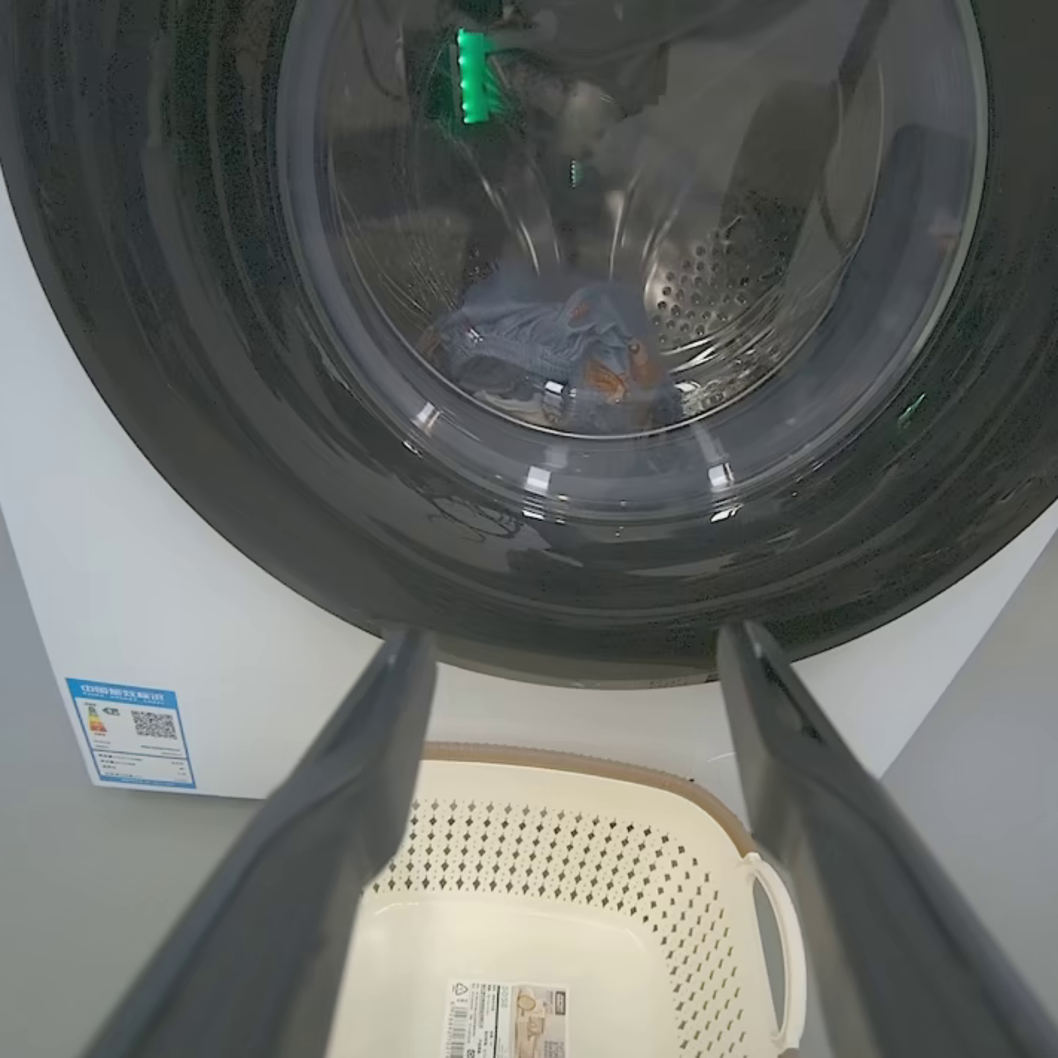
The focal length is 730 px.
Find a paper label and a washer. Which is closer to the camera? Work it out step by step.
Paper label: pixel (503, 1036), depth ≈ 42.6 cm
Washer: pixel (319, 220), depth ≈ 29.5 cm
Comparison: 29.5 < 42.6
Answer: washer
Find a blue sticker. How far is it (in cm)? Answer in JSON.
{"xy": [133, 738], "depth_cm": 45.1}
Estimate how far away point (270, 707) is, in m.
0.44
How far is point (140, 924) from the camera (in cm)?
43.0
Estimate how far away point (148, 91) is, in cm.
23.6
